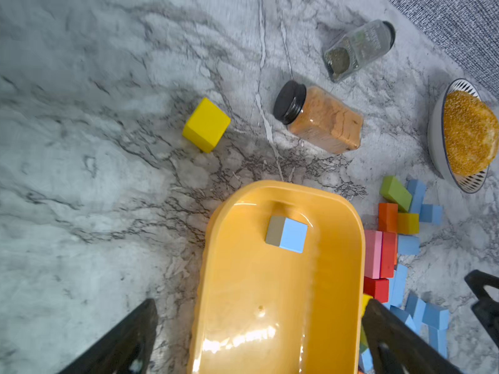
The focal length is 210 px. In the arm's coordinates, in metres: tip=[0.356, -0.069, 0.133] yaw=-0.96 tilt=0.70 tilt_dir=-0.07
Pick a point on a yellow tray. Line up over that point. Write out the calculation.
Yellow tray: at (274, 292)
Going straight down, the gripper lands at: (197, 253)
Error right in the image ≈ 0.082 m
Error up in the image ≈ -0.047 m
Image right, in the arm's axes = (cos(yaw), sin(yaw)) = (cos(-0.96), sin(-0.96)) = (0.574, -0.819)
Image up, in the arm's axes = (-sin(yaw), cos(yaw)) = (0.819, 0.574)
Move = error right × image right + error up × image up = 0.082 × (0.574, -0.819) + (-0.047) × (0.819, 0.574) = (0.009, -0.094) m
Goal = tip + move = (0.356, -0.069) + (0.009, -0.094) = (0.365, -0.163) m
Distance to move = √(0.009² + (-0.094)²) = 0.094 m
Already lined up (within 0.02 m)? 0.094 ≥ 0.02, so no
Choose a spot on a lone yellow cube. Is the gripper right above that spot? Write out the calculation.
Lone yellow cube: at (207, 125)
Going straight down, the gripper lands at: (197, 253)
Error right in the image ≈ -0.001 m
Error up in the image ≈ 0.108 m
Image right, in the arm's axes = (cos(yaw), sin(yaw)) = (cos(-0.96), sin(-0.96)) = (0.574, -0.819)
Image up, in the arm's axes = (-sin(yaw), cos(yaw)) = (0.819, 0.574)
Move = error right × image right + error up × image up = -0.001 × (0.574, -0.819) + 0.108 × (0.819, 0.574) = (0.088, 0.063) m
Goal = tip + move = (0.356, -0.069) + (0.088, 0.063) = (0.444, -0.006) m
Distance to move = √(0.088² + 0.063²) = 0.108 m
Lined up (within 0.02 m)? 0.108 ≥ 0.02, so no
